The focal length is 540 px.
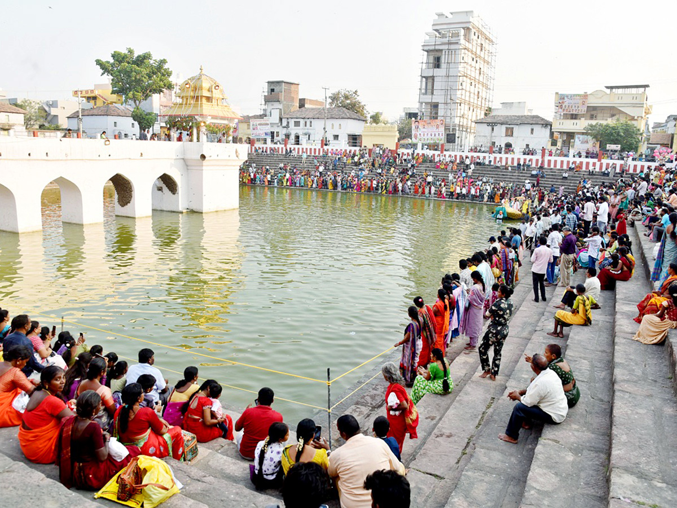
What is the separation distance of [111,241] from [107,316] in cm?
781

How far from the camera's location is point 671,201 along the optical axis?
14.7 m

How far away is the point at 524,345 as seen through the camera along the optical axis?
8.27 m

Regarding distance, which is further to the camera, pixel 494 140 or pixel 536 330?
pixel 494 140

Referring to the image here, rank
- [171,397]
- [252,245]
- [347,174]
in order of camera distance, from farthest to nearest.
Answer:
[347,174]
[252,245]
[171,397]

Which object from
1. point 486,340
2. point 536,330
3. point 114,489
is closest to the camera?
point 114,489

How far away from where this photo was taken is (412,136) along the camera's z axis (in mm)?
41156

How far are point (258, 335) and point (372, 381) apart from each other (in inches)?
100

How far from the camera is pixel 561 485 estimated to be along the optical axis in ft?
13.9

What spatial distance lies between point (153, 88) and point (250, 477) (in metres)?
44.1

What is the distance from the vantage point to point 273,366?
8078 mm

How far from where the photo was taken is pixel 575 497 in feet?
13.5

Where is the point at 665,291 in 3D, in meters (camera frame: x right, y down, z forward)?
(4.60, 0.53, 7.60)

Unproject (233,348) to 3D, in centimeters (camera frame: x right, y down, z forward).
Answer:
(-169, 152, 869)

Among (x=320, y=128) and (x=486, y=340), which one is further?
(x=320, y=128)

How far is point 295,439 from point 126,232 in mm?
15009

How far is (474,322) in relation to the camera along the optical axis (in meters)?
8.20

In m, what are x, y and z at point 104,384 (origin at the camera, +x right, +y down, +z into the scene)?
(-2.55, 1.42, 5.88)

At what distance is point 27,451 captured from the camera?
4.50 m

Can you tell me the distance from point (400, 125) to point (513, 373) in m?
73.1

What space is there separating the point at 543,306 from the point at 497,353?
4.27 m

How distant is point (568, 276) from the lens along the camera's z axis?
11234 millimetres

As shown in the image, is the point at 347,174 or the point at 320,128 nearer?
the point at 347,174
